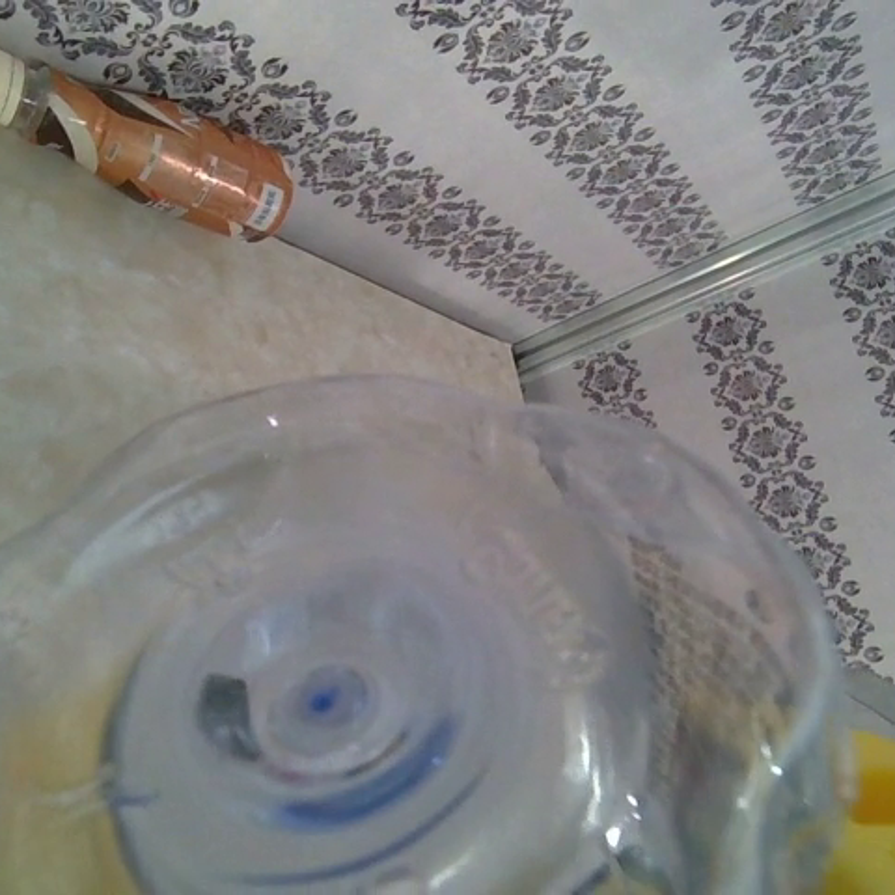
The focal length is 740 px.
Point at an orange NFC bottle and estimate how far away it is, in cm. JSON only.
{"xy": [178, 163], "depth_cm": 38.7}
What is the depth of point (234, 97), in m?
0.415
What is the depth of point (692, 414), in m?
0.748
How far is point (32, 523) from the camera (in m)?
0.313
